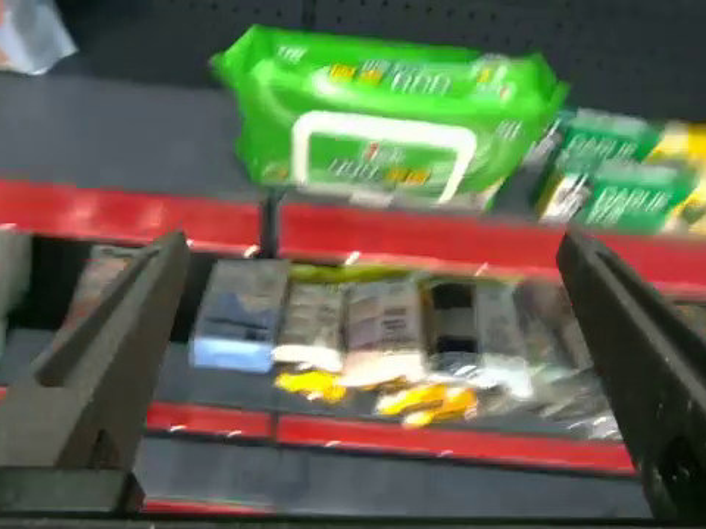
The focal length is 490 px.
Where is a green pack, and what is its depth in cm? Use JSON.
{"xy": [386, 119], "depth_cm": 29.4}
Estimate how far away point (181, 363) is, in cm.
73.0
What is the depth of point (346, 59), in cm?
31.0
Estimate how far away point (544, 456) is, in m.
0.684
